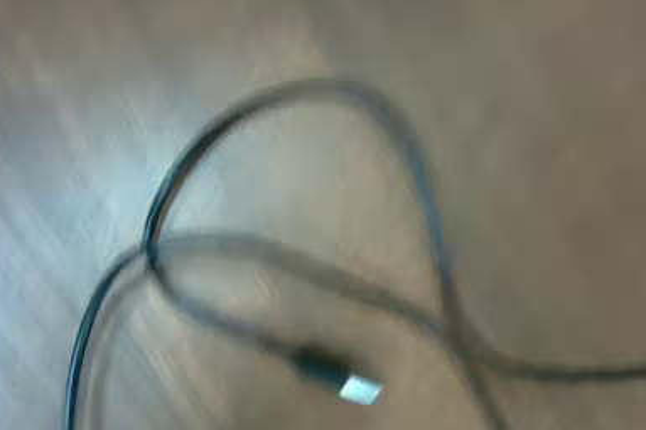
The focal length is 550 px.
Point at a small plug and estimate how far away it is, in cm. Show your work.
Location: (323, 368)
Opposite edges: (296, 353), (377, 398)
Span in the image = sqrt((377 - 296)^2 + (398 - 353)^2) = 93 px
True span: about 3.5 cm
Distance = focal length * true span / span in the image = 550 * 3.5 / 93 = 20.7 cm
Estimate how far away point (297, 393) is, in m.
0.202
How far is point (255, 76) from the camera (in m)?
0.202
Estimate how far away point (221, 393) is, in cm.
19.7
